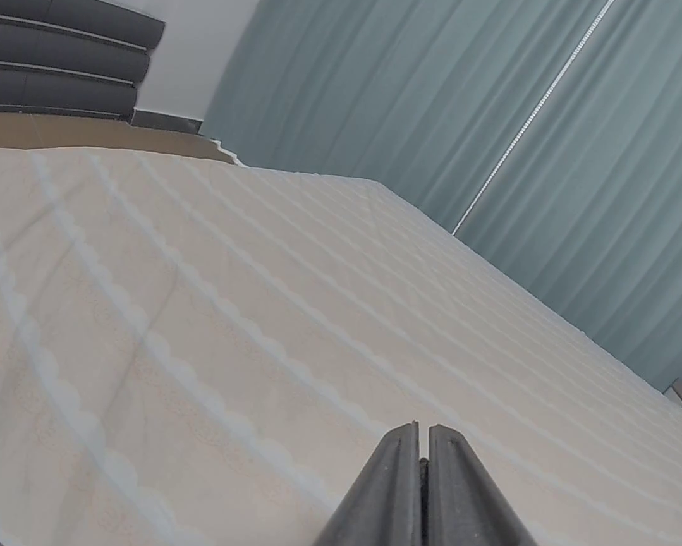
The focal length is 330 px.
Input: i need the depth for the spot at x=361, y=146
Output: 1501 mm
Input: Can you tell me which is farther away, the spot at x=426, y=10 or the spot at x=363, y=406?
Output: The spot at x=426, y=10
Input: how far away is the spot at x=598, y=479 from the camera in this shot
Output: 289 mm
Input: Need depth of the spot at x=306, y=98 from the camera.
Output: 1596 mm
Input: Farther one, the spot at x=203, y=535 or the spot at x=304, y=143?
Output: The spot at x=304, y=143
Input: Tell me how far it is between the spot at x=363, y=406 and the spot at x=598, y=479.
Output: 333 mm
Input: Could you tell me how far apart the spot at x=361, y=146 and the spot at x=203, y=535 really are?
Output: 1548 mm
